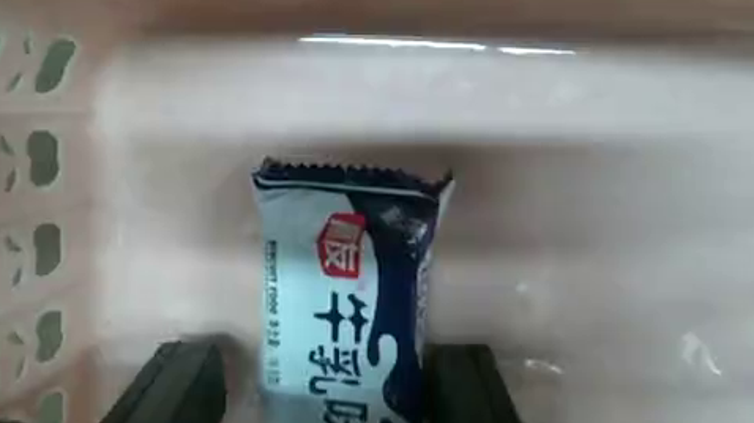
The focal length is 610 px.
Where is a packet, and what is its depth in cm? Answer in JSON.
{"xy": [349, 231], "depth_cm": 14.2}
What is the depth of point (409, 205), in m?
0.145
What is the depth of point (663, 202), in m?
0.154
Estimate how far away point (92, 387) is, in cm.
16.7
